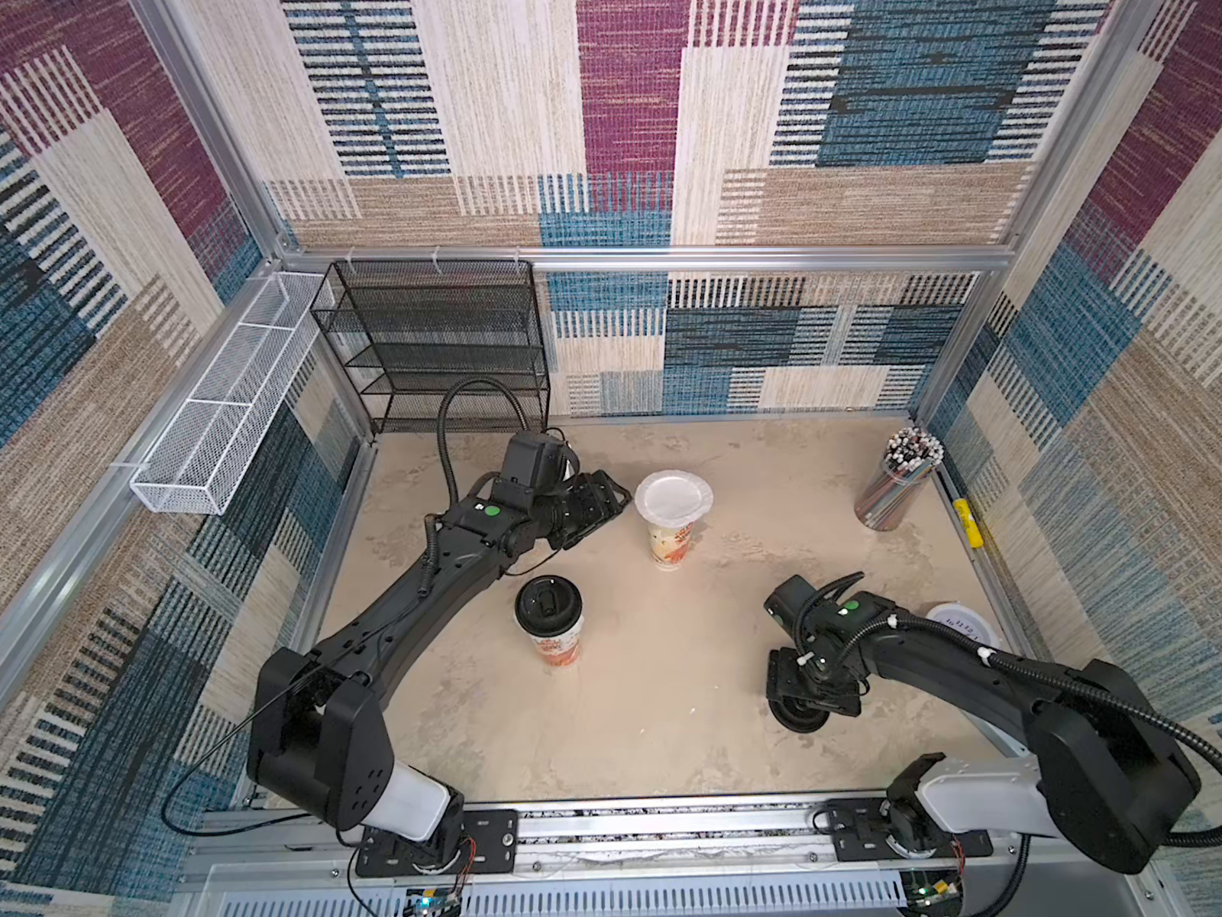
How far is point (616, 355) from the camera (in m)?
1.15
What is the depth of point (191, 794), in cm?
76.0
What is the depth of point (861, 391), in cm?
123.8
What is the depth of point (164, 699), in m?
0.72
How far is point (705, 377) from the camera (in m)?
1.21
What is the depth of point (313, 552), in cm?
107.0
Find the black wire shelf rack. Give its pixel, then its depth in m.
(412, 332), 1.103 m
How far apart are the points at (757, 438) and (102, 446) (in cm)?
102.0
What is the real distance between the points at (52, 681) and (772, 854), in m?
0.83
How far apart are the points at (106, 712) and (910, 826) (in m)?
0.90
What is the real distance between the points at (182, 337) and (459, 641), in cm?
57.4
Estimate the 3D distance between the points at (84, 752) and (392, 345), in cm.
74.9
